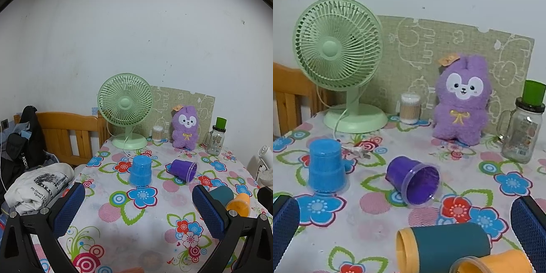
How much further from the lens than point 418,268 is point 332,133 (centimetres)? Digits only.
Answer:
35.9
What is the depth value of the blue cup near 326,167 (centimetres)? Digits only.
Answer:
38.9
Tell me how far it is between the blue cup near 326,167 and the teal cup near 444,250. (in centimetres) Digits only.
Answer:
22.4
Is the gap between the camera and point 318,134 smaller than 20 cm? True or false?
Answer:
False
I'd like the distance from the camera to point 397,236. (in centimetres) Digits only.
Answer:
31.5
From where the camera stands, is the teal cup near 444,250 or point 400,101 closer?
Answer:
teal cup near 444,250
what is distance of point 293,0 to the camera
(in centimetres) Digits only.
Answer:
69.0
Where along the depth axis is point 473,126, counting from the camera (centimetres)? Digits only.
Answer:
60.3
